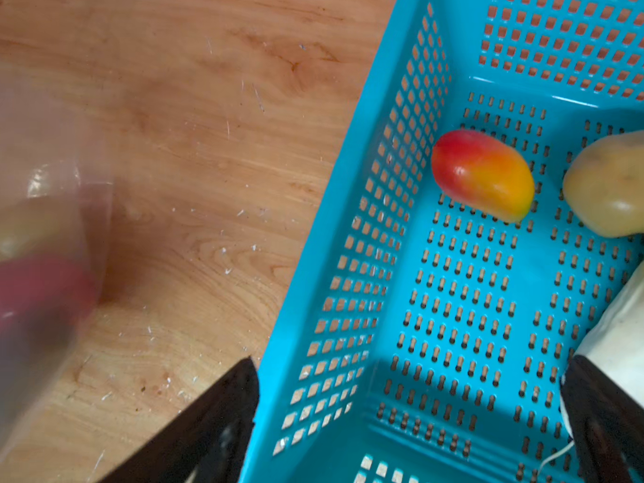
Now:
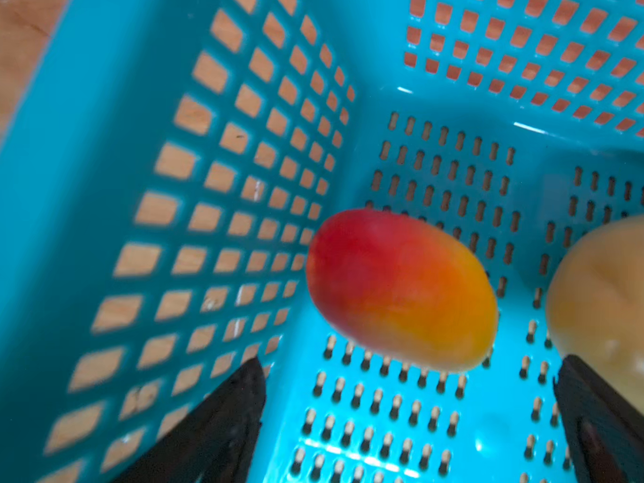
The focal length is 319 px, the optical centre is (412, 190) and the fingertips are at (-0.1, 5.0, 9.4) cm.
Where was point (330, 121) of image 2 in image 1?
[441, 90]
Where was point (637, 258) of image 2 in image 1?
[610, 147]
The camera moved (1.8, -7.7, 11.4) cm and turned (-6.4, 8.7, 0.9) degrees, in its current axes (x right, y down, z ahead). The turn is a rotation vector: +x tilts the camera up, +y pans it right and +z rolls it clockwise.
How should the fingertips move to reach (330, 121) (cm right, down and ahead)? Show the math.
In image 1: (441, 90)
Lens distortion: small, but non-square pixels can throw off triangulation
Depth by eye ≈ 13.6 cm
Right of the camera ≈ -3.5 cm
Down from the camera ≈ -2.7 cm
From the fingertips = (right, down, depth) - fingertips = (-3.5, -2.7, 13.6) - (-0.1, 5.0, 9.4) = (-3.4, -7.7, 4.2) cm
Between the fingers? no
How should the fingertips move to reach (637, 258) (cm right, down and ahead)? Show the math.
In image 1: (610, 147)
Lens distortion: small
Without the rotation = (610, 147) rotated by (6.4, -8.7, -0.9) degrees = (551, 112)
Parallax in y = 112 - 258 = -146 px
Pixels from centre = 112 - 190 = -78 px
Depth = (focal length · move down - pixels from centre · move ahead) / parallax = (319 · (-7.7) - (-78) · 11.4) / (-146) = (-2456.3 - (-889.2)) / (-146) = -1567.1 / (-146) = 10.7 cm
Right of the camera = (x - centre x) · depth / focal length = (637 - 412) · 10.7 / 319 = 7.5 cm
Down from the camera = (y - centre y) · depth / focal length = (258 - 190) · 10.7 / 319 = 2.3 cm
From the fingertips = (right, down, depth) - fingertips = (7.5, 2.3, 10.7) - (-0.1, 5.0, 9.4) = (7.6, -2.7, 1.3) cm
Between the fingers? no
